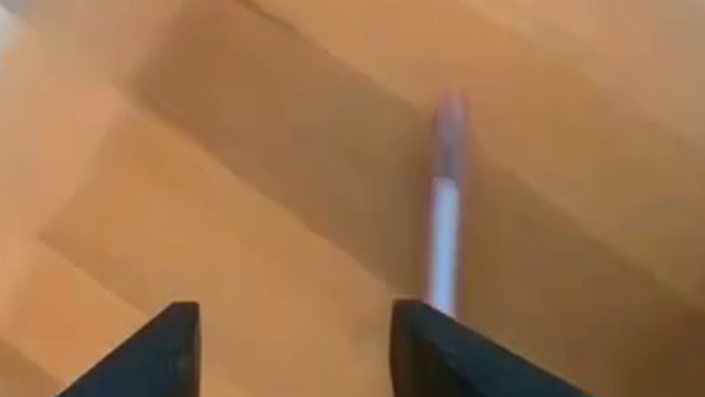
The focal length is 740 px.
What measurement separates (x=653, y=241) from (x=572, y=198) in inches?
0.95

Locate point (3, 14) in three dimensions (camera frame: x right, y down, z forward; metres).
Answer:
(-0.108, -0.057, 0.214)

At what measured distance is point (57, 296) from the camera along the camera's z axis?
0.221m

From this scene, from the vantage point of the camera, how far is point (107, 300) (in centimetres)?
22.0

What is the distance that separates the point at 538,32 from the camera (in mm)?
210

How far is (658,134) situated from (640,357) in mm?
61

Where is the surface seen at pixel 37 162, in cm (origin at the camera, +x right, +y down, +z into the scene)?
(-9.8, -1.1, 21.7)

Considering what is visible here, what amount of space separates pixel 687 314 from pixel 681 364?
1.4cm

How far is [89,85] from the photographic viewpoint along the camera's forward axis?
0.215 meters

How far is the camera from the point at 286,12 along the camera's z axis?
0.693 feet

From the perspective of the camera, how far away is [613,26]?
20.9cm

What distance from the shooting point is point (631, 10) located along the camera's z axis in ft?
0.684

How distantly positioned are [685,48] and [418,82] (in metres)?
0.069

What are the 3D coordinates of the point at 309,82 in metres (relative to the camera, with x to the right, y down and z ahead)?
(-0.013, -0.033, 0.213)

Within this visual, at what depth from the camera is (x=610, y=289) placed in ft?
0.705

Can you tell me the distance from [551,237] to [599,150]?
0.026 m

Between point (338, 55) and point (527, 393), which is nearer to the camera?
point (527, 393)

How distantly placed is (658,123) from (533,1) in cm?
4.6

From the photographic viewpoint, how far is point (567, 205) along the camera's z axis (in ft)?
0.700

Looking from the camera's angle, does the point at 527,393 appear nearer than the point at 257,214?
Yes
